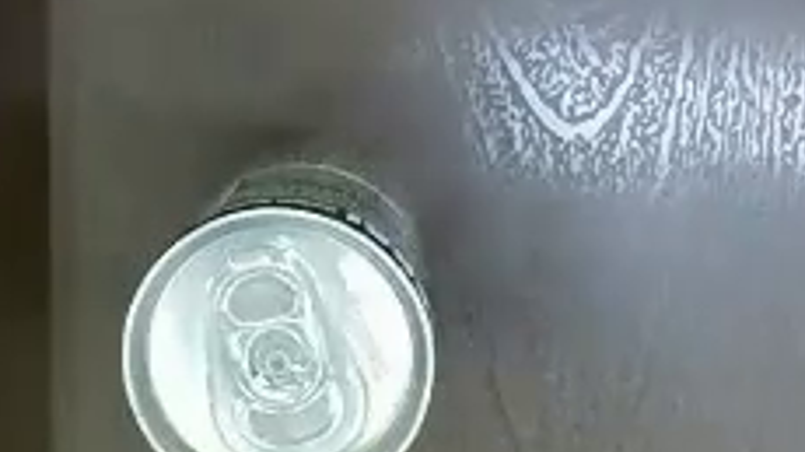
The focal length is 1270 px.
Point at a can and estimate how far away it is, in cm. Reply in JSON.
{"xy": [278, 327], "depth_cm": 20.7}
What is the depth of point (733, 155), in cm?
30.7
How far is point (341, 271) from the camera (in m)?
0.205
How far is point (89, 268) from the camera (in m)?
0.330
